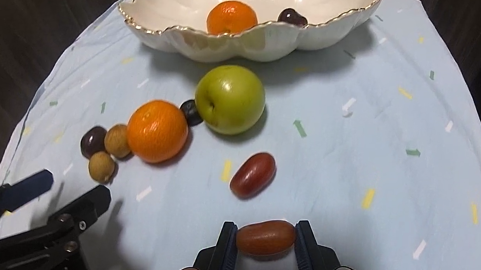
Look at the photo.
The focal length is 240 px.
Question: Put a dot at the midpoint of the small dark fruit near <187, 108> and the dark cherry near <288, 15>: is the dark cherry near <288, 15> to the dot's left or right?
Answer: right

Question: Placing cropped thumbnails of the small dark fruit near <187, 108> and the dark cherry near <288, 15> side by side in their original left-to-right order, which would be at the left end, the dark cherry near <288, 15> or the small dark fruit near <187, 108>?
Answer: the small dark fruit

